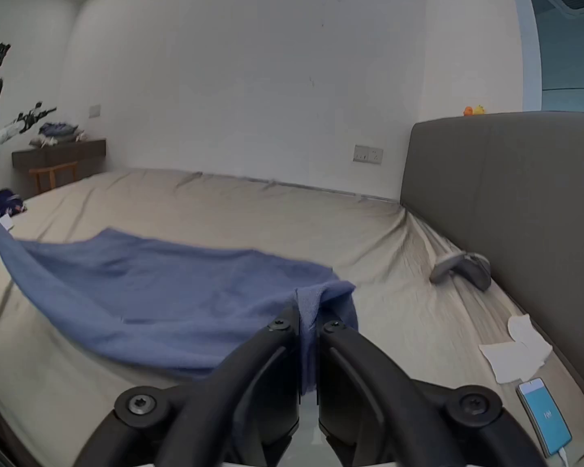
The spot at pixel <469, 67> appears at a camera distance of 58 cm.
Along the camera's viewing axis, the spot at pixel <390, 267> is 56 cm out.
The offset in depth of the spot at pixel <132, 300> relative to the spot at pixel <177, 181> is -81 cm.
